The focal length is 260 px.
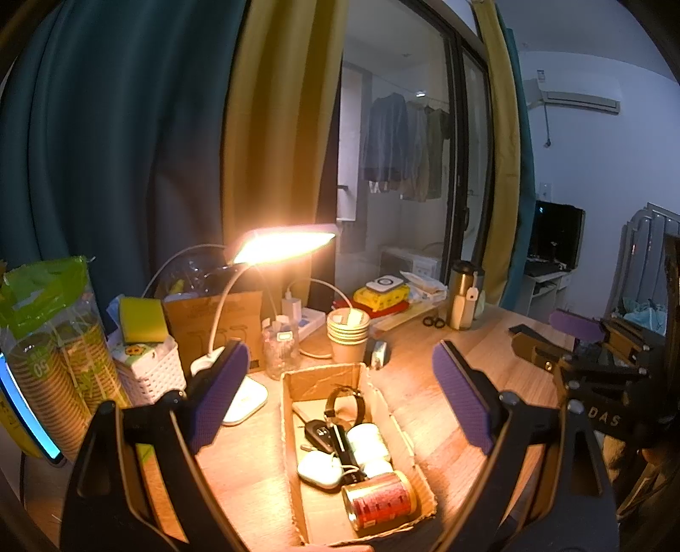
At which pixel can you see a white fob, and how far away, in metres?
(320, 469), 0.237 metres

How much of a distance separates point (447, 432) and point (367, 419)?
125 mm

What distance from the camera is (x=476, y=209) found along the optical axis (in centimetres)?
127.0

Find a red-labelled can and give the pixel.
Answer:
(379, 500)

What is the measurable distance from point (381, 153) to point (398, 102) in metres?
0.293

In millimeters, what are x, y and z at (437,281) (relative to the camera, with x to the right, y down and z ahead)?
(309, 23, 773)

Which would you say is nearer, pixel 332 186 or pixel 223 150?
pixel 223 150

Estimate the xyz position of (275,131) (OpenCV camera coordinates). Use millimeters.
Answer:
(-123, -279, 446)

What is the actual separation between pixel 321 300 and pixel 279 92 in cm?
53.6

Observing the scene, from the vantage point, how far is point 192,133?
1.106ft

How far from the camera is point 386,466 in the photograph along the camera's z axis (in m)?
0.230

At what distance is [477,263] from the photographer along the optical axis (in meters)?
1.243

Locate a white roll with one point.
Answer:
[368,442]

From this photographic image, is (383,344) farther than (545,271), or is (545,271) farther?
(545,271)

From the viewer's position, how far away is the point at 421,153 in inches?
52.88

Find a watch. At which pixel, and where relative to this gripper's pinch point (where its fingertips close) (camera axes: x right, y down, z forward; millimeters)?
(345, 401), offset (12, 169, 251)

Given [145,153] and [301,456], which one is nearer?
[301,456]

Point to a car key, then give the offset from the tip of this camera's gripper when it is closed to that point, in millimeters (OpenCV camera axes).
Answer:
(320,436), offset (-23, 178, 162)

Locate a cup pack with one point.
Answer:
[55, 353]

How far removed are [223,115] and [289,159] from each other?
0.172 m

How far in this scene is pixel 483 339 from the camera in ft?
1.801

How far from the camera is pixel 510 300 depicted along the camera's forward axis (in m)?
1.126

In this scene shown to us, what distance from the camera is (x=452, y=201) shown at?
1.204 m
